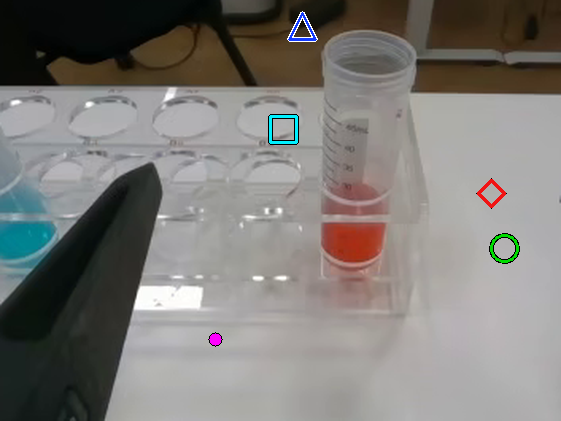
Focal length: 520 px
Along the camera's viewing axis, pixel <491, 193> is 27.9 cm out.
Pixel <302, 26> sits 180.5 cm from the camera.
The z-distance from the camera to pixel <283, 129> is 23.9 cm.
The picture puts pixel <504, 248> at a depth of 25.3 cm.
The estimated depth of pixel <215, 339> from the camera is 23.0 cm.
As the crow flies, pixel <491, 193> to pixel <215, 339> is 16.8 cm.
